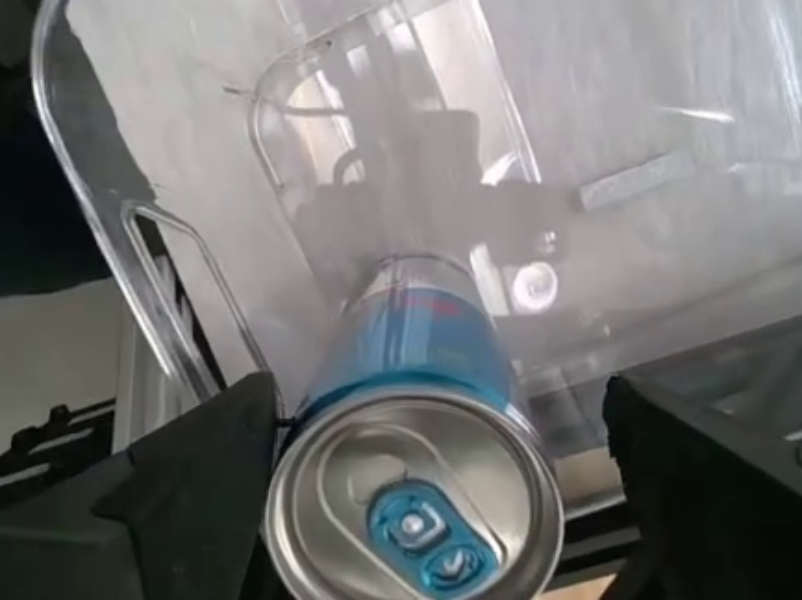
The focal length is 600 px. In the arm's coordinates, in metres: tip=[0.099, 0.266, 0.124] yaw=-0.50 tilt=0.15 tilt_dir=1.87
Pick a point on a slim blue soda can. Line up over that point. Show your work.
Slim blue soda can: at (417, 504)
Where the gripper would land: (446, 394)
Gap right in the picture ≈ -0.005 m
Gap up in the picture ≈ -0.016 m
Picture right, in the arm's axes = (cos(yaw), sin(yaw)) = (cos(-0.50), sin(-0.50)) = (0.878, -0.479)
Picture up, in the arm's axes = (-sin(yaw), cos(yaw)) = (0.479, 0.878)
Move = gap right · picture right + gap up · picture up = -0.005 · (0.878, -0.479) + (-0.016) · (0.479, 0.878) = (-0.012, -0.012) m
Target = tip + move = (0.099, 0.266) + (-0.012, -0.012) = (0.087, 0.254) m
Length of the move = √((-0.012)² + (-0.012)²) = 0.017 m
Already lined up (within 0.02 m)? 0.017 < 0.02, so yes
